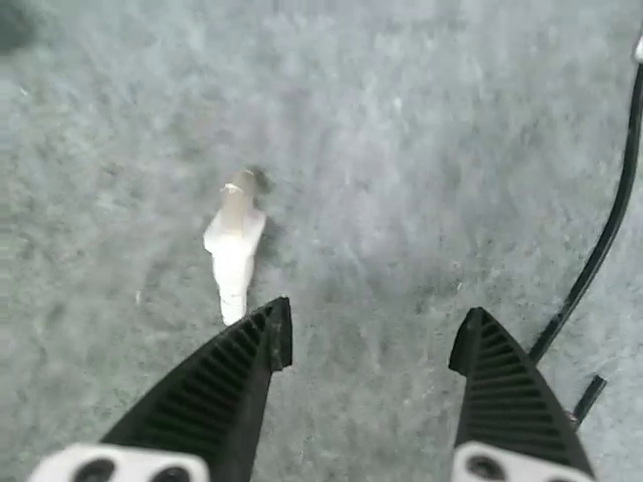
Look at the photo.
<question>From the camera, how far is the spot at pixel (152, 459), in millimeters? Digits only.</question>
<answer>71</answer>
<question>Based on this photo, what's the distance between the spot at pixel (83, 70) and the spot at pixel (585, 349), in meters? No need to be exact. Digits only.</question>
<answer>0.22</answer>
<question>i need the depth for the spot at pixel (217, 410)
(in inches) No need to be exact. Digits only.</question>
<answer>3</answer>
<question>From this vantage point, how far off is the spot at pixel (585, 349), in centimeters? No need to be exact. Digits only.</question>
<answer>20</answer>
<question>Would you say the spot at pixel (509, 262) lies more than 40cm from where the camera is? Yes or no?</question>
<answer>no</answer>
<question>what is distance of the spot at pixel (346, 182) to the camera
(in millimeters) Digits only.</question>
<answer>152</answer>
